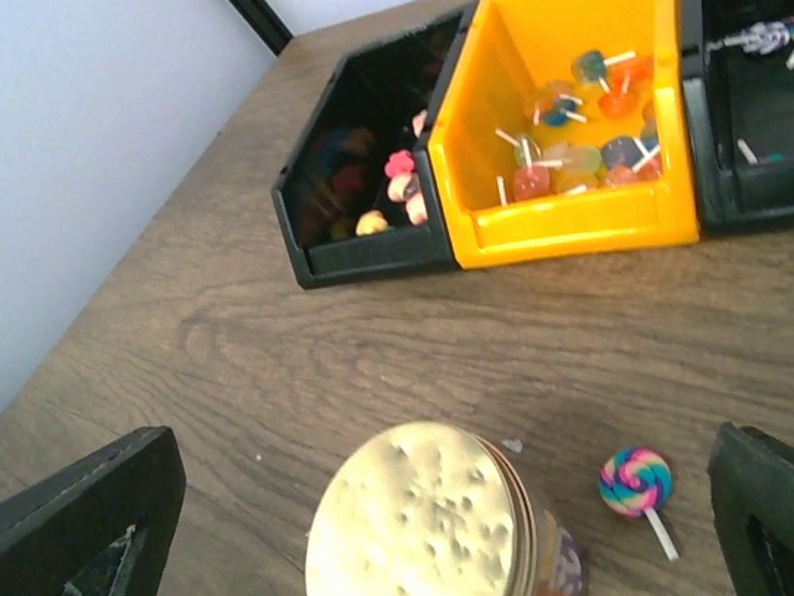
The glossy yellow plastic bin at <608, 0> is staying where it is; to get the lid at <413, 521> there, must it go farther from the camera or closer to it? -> farther
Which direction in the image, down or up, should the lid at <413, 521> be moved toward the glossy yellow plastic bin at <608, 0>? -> up
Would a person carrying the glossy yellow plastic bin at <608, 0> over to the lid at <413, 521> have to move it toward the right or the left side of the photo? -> left
